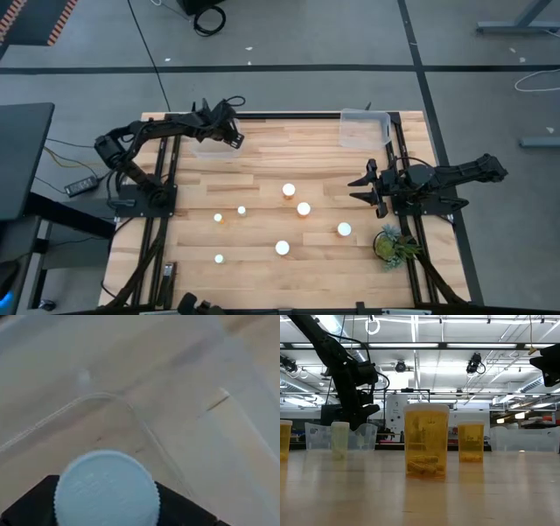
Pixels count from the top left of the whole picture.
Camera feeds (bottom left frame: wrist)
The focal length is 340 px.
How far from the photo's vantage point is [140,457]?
0.162 m

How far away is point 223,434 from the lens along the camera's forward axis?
0.557 ft

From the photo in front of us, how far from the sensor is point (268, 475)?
170 mm

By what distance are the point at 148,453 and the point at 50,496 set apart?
8.1 cm

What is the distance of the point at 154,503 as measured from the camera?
87mm

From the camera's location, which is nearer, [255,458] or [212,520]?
[212,520]

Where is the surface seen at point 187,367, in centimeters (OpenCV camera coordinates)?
(2.2, -2.5, 17.3)

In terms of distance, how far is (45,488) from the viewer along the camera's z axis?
3.59 inches

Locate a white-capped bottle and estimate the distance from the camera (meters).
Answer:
(106,504), 0.085 meters

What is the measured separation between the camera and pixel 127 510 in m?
0.085

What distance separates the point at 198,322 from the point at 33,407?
9.1 centimetres

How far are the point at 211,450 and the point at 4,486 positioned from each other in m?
0.099

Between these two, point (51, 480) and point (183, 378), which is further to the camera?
point (183, 378)

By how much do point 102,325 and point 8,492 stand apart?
0.094 metres

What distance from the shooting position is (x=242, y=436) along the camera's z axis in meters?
0.171

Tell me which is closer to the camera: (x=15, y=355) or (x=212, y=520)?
(x=212, y=520)

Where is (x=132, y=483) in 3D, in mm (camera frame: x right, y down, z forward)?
(-2, 16, 87)

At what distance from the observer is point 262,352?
0.180 m
